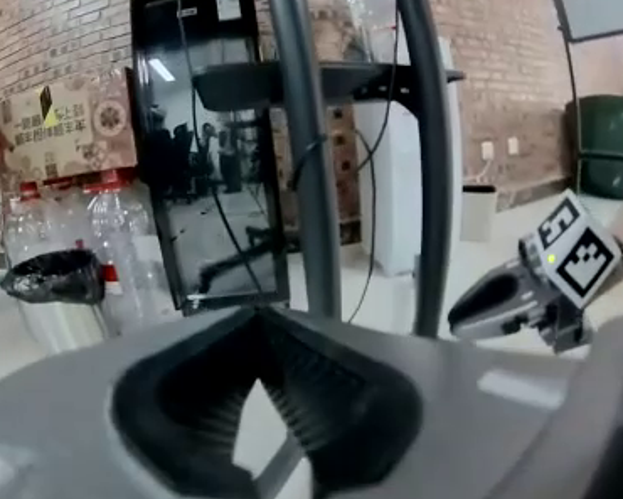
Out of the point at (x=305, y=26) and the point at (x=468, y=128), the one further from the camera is the point at (x=468, y=128).
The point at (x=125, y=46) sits 62 cm from the camera.
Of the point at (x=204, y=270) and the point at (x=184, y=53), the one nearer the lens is the point at (x=184, y=53).
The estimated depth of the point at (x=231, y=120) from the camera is 56 cm.
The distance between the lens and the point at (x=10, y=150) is 36 cm.
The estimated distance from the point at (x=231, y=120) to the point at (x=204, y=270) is 43 cm.
